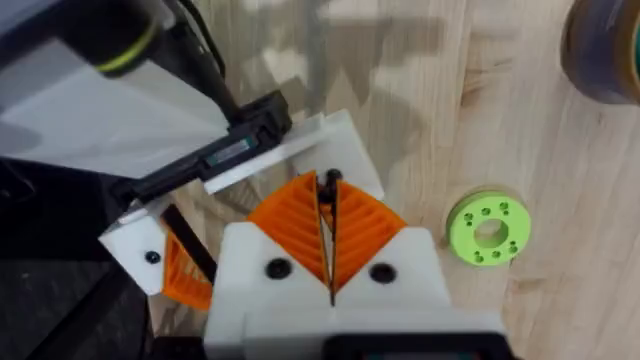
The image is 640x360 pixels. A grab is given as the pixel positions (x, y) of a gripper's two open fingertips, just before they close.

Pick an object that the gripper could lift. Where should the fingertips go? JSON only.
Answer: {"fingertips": [[444, 252], [484, 225]]}

